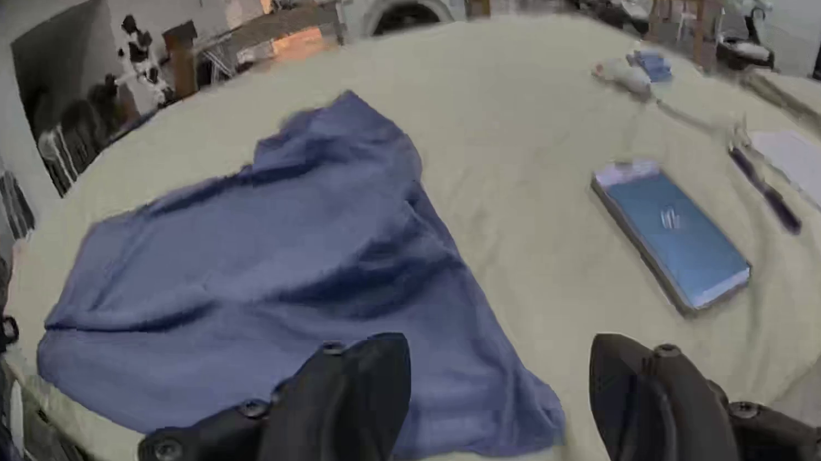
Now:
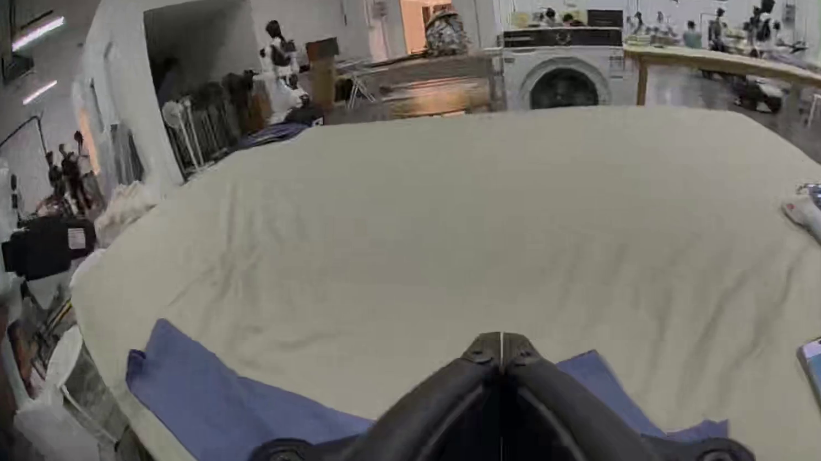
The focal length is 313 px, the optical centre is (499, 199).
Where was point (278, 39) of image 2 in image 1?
[135, 34]
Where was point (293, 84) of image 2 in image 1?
[154, 78]
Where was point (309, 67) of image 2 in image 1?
[169, 58]
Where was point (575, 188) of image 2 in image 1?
[376, 88]
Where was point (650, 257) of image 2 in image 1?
[427, 121]
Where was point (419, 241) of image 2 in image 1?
[230, 161]
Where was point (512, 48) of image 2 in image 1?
out of view
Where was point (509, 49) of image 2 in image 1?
out of view
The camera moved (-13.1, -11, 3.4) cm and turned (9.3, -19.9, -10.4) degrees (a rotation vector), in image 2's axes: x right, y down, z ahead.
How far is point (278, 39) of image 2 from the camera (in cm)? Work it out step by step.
In image 1: (135, 34)
Lens distortion: too large to triangulate
Depth ≈ 290.6 cm
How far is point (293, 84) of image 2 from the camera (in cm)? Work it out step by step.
In image 1: (154, 78)
Lens distortion: too large to triangulate
Depth ≈ 326.0 cm
